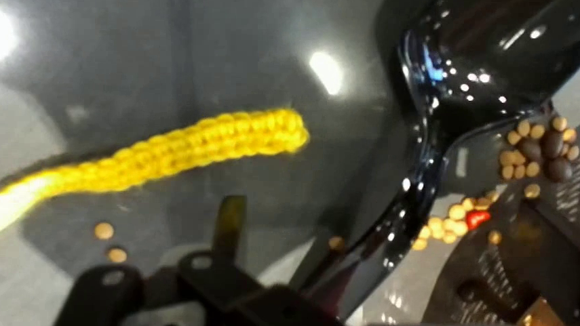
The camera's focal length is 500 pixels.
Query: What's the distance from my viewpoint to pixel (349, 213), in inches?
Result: 7.2 inches, roughly.
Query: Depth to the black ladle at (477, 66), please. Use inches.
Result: Looks like 6.0 inches.
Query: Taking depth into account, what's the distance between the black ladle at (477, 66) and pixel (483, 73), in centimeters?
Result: approx 0.3 centimeters
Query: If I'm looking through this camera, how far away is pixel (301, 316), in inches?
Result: It's roughly 3.5 inches from the lens.
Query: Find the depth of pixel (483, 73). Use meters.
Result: Approximately 0.154 meters.
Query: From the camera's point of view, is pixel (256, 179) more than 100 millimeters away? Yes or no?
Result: yes
